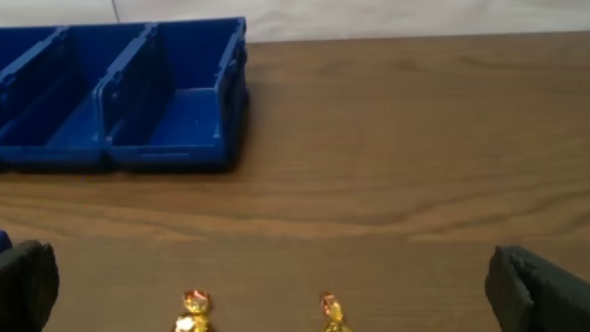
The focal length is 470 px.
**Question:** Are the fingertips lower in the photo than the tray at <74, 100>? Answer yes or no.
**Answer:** Yes.

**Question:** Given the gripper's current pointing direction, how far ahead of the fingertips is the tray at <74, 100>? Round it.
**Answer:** Around 34 centimetres.

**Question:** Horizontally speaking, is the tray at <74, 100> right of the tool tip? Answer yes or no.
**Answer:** No.

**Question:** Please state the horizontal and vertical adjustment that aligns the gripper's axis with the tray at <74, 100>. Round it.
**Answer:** Left by 21 centimetres and down by 15 centimetres.

